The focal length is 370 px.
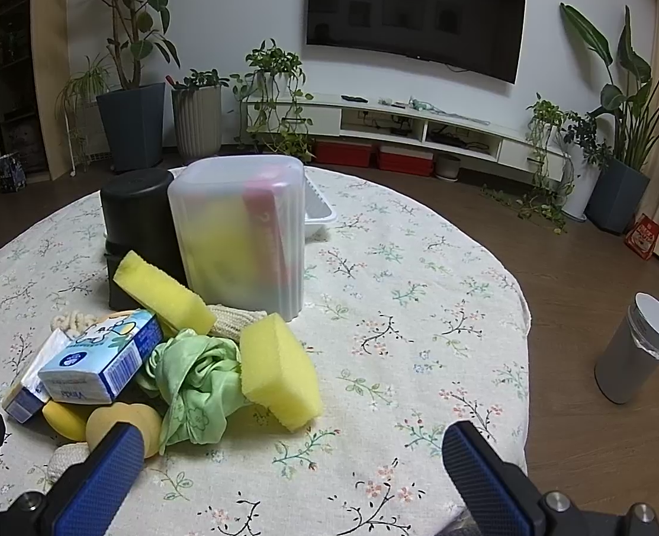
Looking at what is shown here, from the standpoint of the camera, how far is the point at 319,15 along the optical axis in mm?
1796

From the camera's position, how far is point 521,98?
6.639 ft

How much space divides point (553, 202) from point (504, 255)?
1059mm

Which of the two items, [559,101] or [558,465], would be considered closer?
[558,465]

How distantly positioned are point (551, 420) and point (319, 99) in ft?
6.056

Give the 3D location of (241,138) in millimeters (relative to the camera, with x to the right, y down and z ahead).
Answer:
(-498, -783, 2024)

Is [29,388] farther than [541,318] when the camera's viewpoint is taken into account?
No

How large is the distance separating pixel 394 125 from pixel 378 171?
33.7 centimetres

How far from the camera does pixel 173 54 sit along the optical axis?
1.649 meters

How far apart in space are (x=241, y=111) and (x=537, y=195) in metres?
1.955

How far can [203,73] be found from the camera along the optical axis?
5.789ft

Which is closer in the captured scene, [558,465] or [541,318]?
[558,465]

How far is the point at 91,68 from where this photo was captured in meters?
1.725

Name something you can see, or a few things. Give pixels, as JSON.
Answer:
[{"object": "television", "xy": [415, 7]}]

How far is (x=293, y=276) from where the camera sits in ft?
0.975

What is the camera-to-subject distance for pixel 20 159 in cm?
184.5

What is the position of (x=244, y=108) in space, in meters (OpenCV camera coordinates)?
(-0.441, -0.900, 1.842)

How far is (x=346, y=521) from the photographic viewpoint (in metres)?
0.172
